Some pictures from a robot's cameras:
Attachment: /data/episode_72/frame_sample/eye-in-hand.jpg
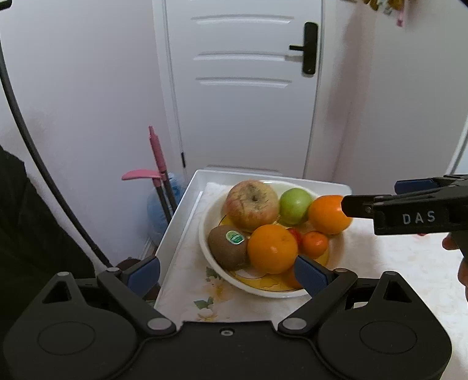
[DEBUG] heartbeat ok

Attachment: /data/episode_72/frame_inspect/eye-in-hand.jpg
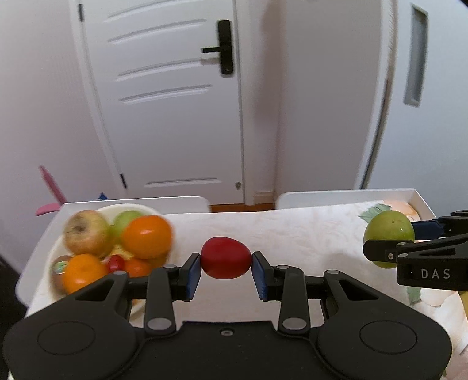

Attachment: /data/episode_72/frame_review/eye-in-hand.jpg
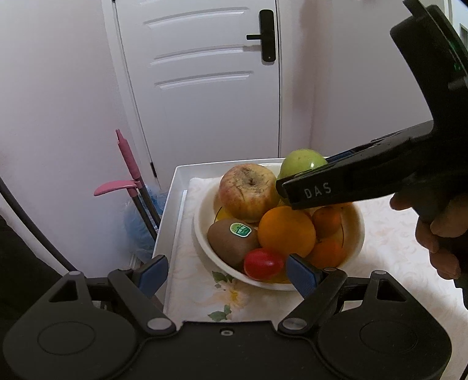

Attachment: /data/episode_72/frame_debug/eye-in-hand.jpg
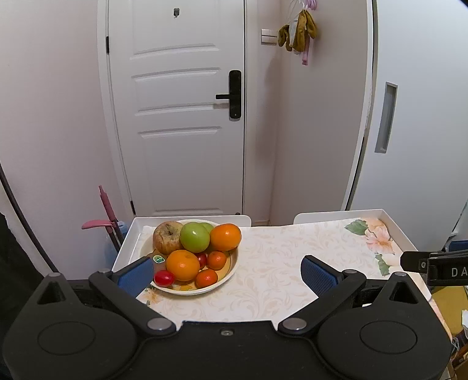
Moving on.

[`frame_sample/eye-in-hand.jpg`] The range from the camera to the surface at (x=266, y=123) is 119.0 cm.
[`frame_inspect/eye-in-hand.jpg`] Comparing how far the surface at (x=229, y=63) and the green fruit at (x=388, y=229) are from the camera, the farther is the surface at (x=229, y=63).
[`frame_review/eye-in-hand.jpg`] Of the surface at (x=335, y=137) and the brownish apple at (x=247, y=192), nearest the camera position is the brownish apple at (x=247, y=192).
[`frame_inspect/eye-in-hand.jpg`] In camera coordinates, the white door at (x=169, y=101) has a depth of 105.5 cm.
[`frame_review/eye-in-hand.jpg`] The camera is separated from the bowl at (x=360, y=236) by 21.5 cm.
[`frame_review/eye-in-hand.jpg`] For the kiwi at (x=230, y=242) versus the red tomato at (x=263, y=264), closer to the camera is the red tomato.
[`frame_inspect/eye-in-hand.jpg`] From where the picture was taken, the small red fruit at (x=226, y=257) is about 13.9 cm away.
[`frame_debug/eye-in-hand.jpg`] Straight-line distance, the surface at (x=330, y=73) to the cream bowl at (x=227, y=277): 64.1 cm.
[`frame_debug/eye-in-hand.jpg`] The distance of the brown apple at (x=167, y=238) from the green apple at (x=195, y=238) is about 5.8 cm.
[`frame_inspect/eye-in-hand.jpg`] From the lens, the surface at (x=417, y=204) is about 31.4 cm away.
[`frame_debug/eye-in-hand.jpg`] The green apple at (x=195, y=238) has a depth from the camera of 38.3 cm.
